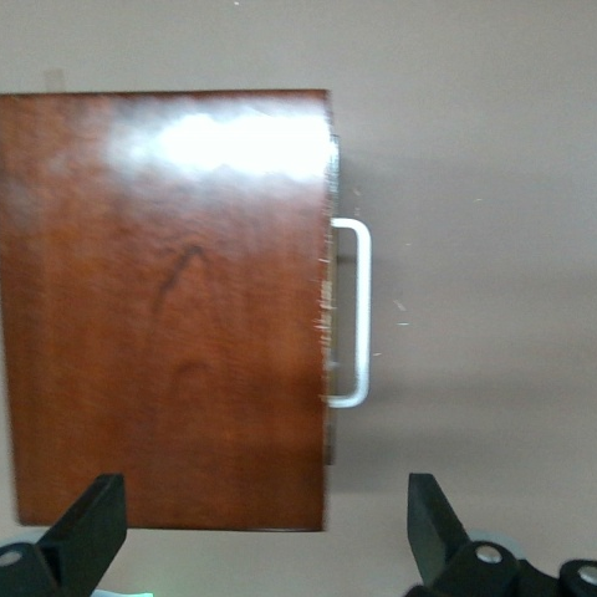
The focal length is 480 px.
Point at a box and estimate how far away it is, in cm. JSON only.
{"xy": [163, 312], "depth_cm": 37.0}
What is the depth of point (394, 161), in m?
0.552
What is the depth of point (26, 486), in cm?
39.3
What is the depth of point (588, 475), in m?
0.587
